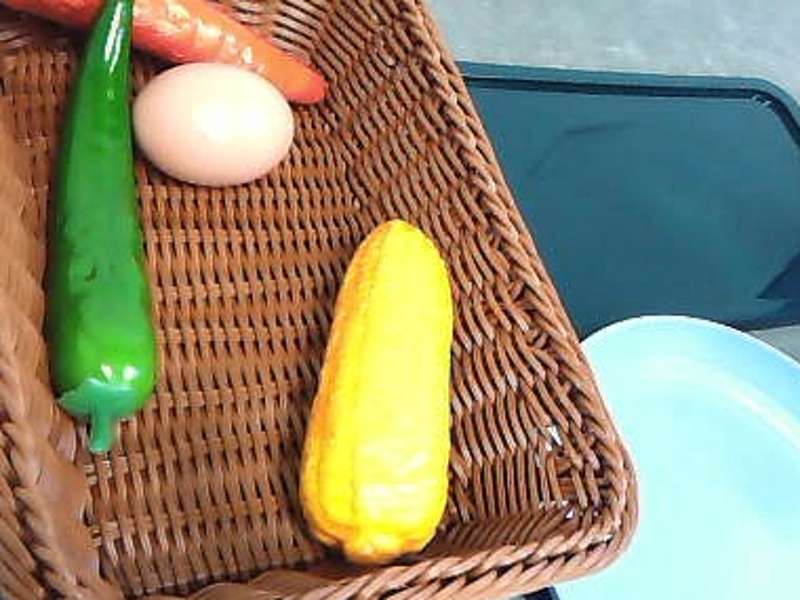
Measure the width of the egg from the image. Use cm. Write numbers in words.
six centimetres

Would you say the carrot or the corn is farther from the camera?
the carrot

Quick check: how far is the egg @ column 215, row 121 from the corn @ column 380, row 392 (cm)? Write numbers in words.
twelve centimetres

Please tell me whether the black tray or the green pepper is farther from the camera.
the black tray

